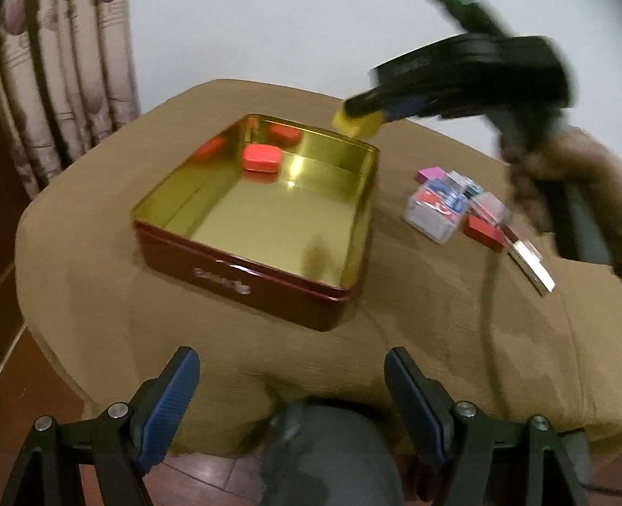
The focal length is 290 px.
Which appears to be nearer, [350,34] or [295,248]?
[295,248]

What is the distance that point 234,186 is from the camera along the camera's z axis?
1.013ft

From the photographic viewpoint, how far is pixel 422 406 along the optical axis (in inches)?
2.92

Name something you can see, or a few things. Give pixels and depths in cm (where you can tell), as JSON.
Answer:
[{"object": "red rounded box", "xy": [262, 158], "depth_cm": 32.4}, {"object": "striped box", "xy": [359, 124]}, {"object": "tin", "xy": [248, 279], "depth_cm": 18.6}, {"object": "blue-red label", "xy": [438, 204], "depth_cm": 30.7}]

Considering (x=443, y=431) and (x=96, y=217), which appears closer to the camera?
(x=443, y=431)

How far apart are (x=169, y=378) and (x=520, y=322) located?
342mm

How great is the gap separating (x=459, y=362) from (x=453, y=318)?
0.149 feet

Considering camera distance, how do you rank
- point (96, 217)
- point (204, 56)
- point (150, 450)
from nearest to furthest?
point (150, 450), point (96, 217), point (204, 56)

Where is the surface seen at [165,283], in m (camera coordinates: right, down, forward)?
(-0.116, 0.023, 0.211)

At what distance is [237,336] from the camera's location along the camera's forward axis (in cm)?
20.2

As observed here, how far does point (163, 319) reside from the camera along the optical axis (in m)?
0.201

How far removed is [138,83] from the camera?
0.663 metres

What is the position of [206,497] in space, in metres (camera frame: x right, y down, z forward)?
(-0.237, 0.569, 0.466)

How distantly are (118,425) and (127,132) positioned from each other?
1.552ft

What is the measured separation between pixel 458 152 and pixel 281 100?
1.279ft

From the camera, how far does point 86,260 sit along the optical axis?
21.1 cm

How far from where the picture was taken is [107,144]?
344 millimetres

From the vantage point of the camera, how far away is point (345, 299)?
182 mm
